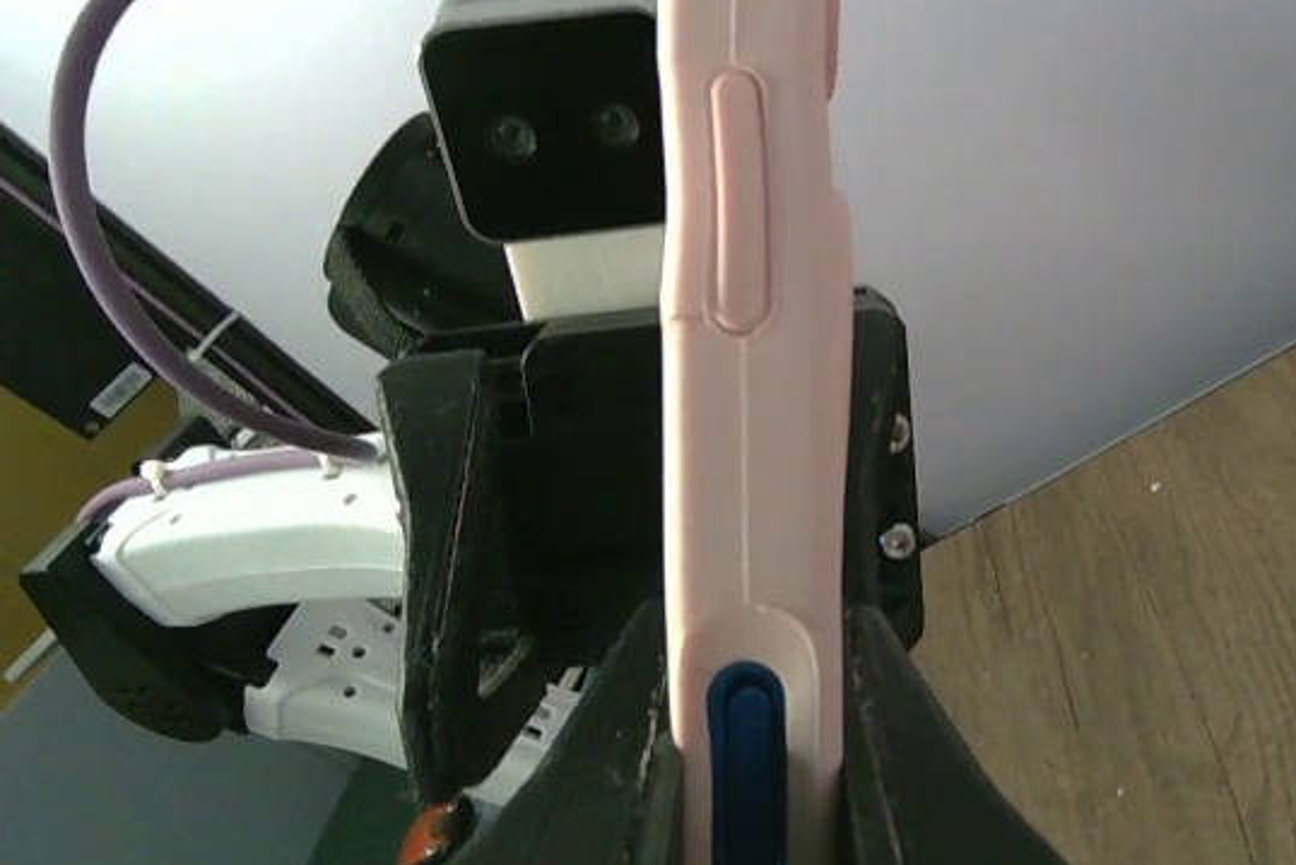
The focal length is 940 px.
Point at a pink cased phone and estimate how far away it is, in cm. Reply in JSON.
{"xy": [757, 237], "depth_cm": 6.6}
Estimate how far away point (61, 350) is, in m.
0.819
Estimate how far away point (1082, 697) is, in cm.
51.0
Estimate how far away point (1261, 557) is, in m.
0.494
